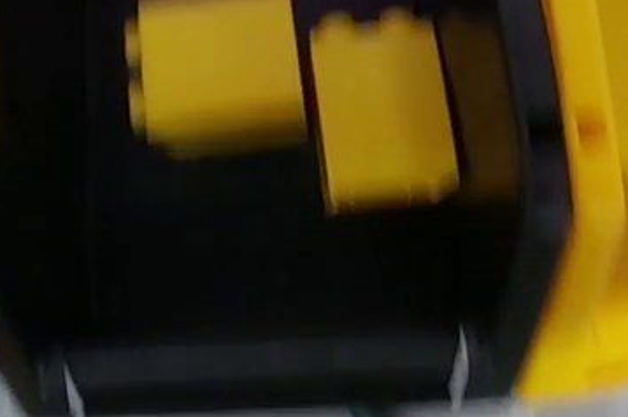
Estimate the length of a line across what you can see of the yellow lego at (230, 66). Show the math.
Physical span ≈ 3.9 cm
Endpoints: (133, 78), (296, 58)
Span in pixels = √((296 − 133)² + (78 − 58)²) = 164 px
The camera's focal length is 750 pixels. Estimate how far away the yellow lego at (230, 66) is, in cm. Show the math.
Distance from the camera = focal length × physical span ÷ span in pixels = 750 × 3.9 ÷ 164 = 17.8 cm
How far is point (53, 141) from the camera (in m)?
0.179
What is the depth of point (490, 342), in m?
0.150
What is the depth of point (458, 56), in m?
0.164
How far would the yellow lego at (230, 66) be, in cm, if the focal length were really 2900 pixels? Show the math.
Distance from the camera = focal length × physical span ÷ span in pixels = 2900 × 3.9 ÷ 164 = 69.0 cm
